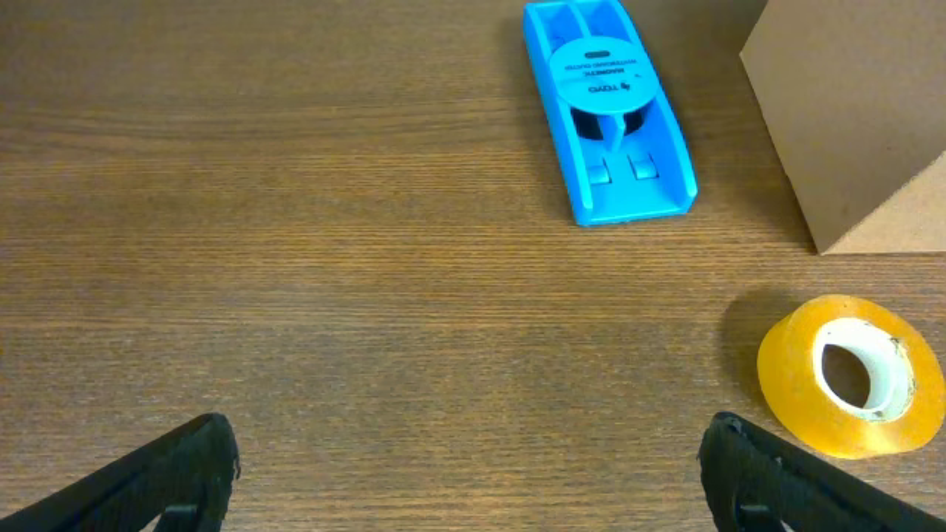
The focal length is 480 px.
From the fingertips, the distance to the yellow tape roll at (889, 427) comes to 0.155 m.
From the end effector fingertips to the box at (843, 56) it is 0.218 m.
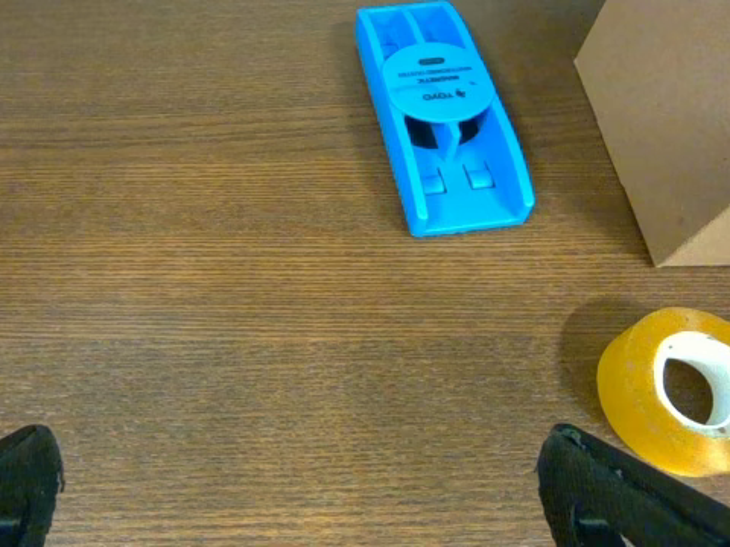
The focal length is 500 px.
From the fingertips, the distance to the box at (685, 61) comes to 0.217 m.
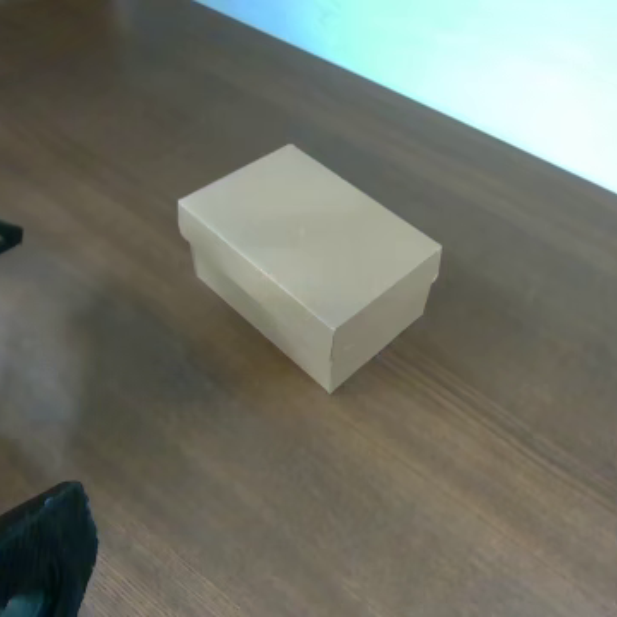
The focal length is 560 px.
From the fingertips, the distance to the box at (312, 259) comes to 0.378 m.
